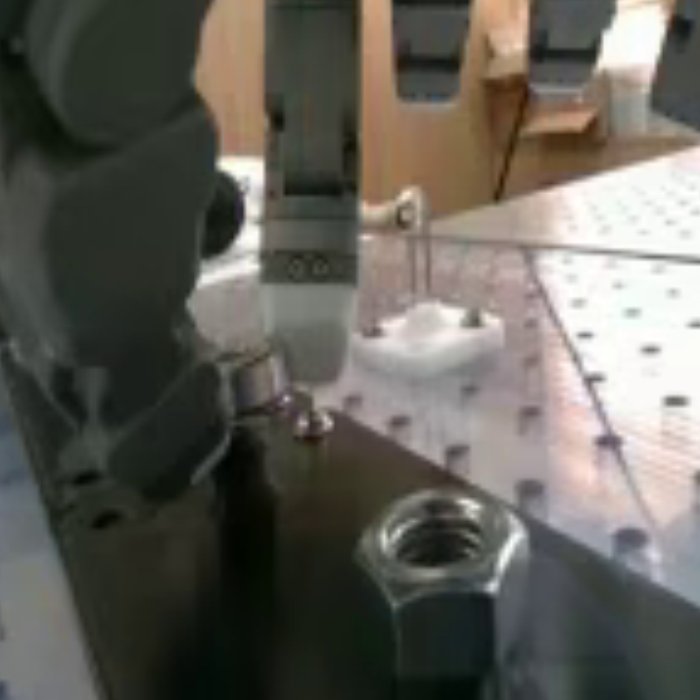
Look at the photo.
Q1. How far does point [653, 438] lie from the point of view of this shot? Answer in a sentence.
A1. Point [653, 438] lies at roughly 14.6 centimetres from the camera.

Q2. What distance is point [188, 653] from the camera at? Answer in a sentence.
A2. The depth of point [188, 653] is 10.3 centimetres.

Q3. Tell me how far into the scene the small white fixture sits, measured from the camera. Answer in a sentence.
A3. Relative to the camera, the small white fixture sits at a depth of 21.5 centimetres.

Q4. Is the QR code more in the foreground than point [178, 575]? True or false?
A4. I can't tell, because I don't see any QR code.

